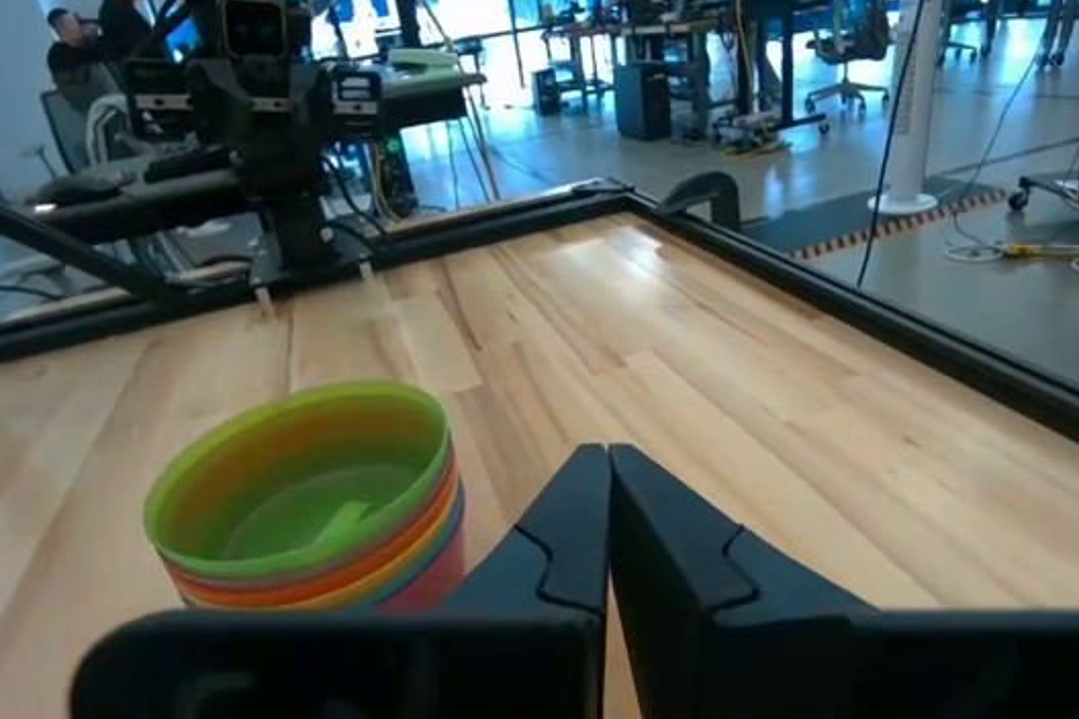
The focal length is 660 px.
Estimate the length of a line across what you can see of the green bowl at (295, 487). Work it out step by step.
True span: about 11.7 cm
Edge pixels: (145, 518), (447, 447)
Span in the image = sqrt((447 - 145)^2 + (518 - 447)^2) = 310 px
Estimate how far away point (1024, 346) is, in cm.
207.7
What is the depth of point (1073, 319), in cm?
217.0
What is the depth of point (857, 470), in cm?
33.9
